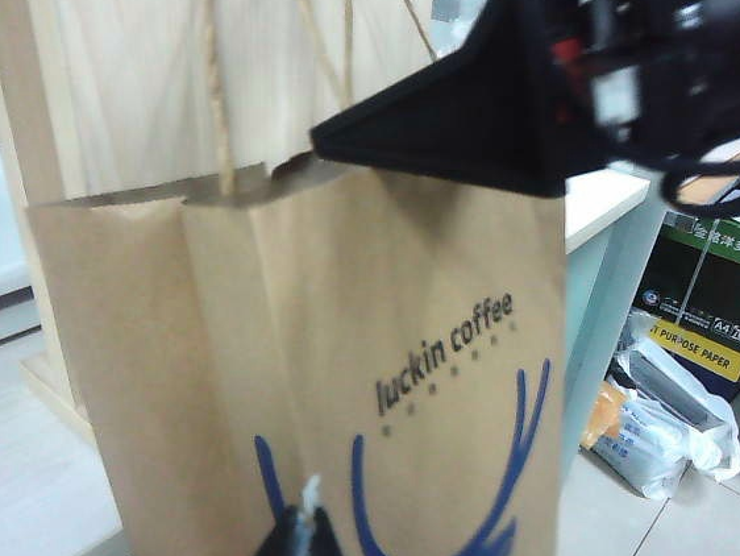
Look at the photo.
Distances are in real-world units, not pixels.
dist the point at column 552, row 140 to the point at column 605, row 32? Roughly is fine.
0.03 m
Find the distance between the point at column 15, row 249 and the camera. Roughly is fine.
0.36 m
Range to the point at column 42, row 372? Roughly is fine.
0.33 m
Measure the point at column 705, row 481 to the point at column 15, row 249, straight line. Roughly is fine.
1.24 m
